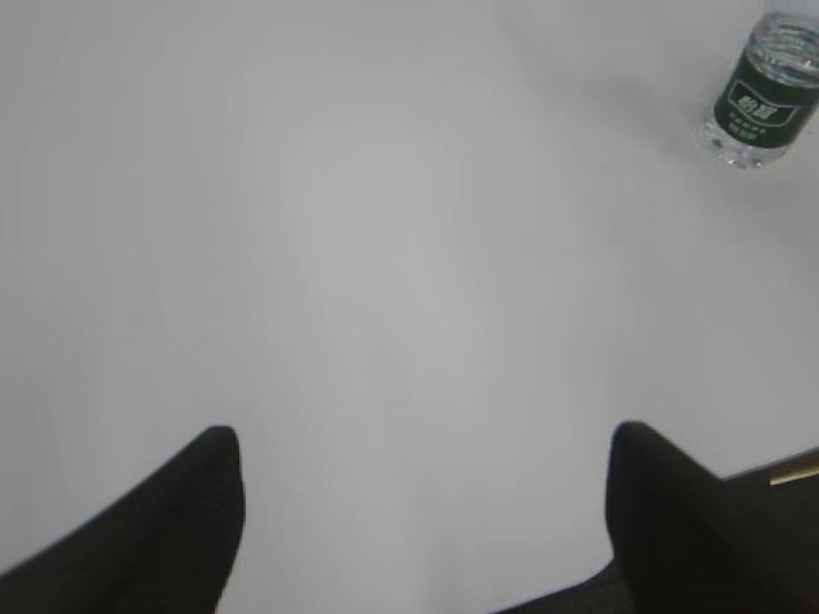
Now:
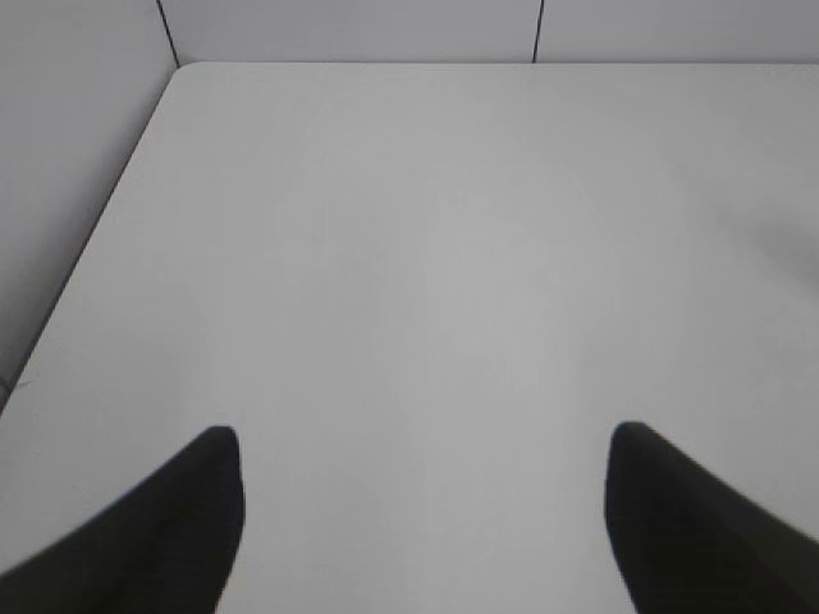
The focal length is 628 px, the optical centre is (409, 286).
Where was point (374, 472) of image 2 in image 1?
[264, 450]
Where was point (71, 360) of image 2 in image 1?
out of view
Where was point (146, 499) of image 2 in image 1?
on the gripper
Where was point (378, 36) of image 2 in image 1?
out of view
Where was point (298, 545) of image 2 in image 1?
hidden
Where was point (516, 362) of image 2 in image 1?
[388, 292]
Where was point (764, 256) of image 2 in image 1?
[606, 119]
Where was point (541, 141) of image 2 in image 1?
[364, 37]
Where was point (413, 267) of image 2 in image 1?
[257, 213]
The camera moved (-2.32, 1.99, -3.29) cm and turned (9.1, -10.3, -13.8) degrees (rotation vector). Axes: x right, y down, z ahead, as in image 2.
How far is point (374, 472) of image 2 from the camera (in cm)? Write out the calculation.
In image 1: (264, 450)
Lens distortion: small
Without the rotation = (264, 450) rotated by (-9.1, 10.3, 13.8) degrees = (327, 527)
Disparity in y = 527 - 472 = 55 px
Pixels from centre = 527 - 286 = 241 px
Depth = (focal length * move down - pixels from centre * move ahead) / disparity = (628 * 1.99 - 241 * (-3.29)) / 55 = (1249.72 - (-792.89)) / 55 = 2042.61 / 55 = 37.1 cm
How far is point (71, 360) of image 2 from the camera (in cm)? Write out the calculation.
In image 1: out of view, so can't triangulate
Depth ≈ 42.9 cm
